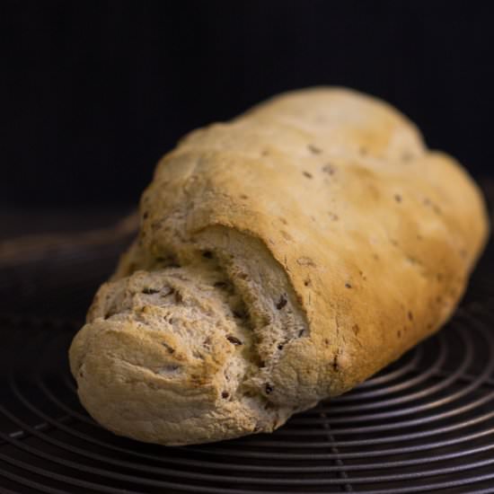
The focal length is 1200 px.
How wide should I open the fingers to get around the loaf of bread at 278,268?
[1] 25 centimetres [2] 12 centimetres [3] 17 centimetres [4] 36 centimetres
Answer: [2]
